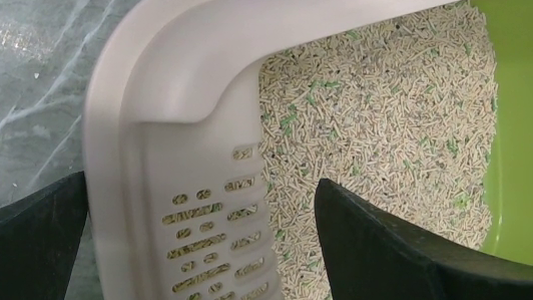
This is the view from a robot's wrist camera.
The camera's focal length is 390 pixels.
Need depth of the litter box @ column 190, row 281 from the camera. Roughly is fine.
15 cm.
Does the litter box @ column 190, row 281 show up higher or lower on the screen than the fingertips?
Lower.
